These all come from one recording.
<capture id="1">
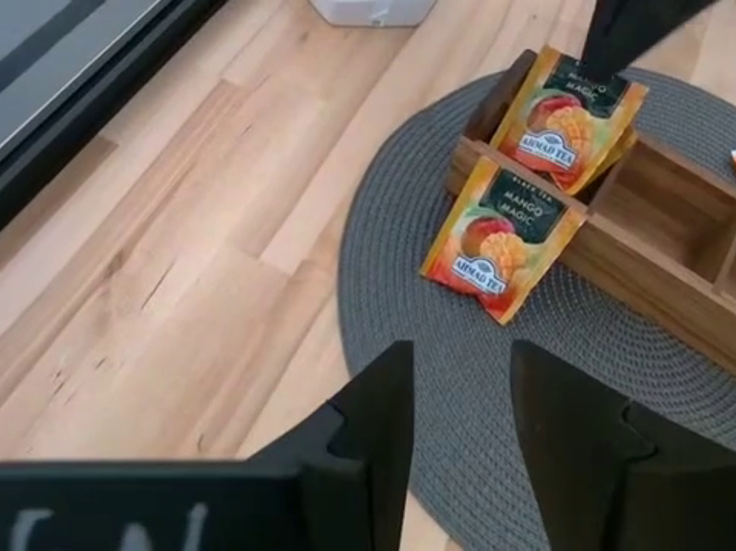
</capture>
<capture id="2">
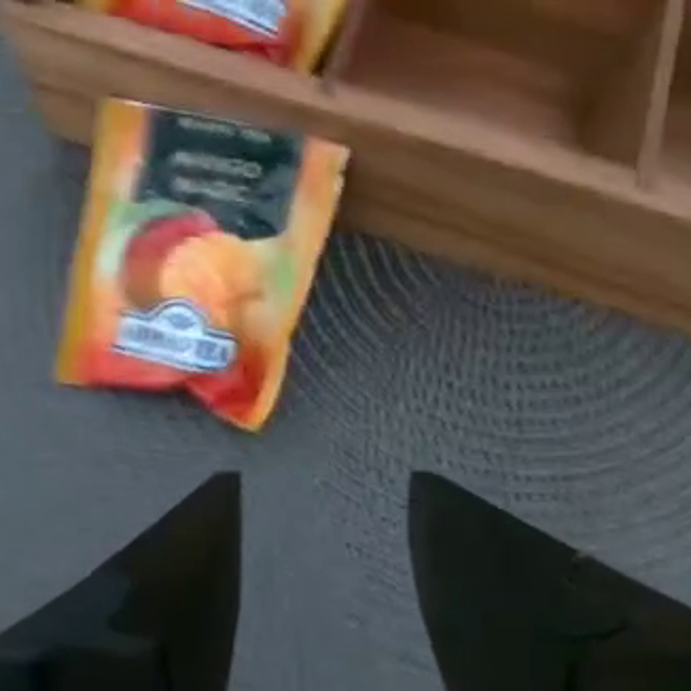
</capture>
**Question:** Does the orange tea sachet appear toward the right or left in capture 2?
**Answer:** left

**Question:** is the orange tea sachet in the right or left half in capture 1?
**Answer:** right

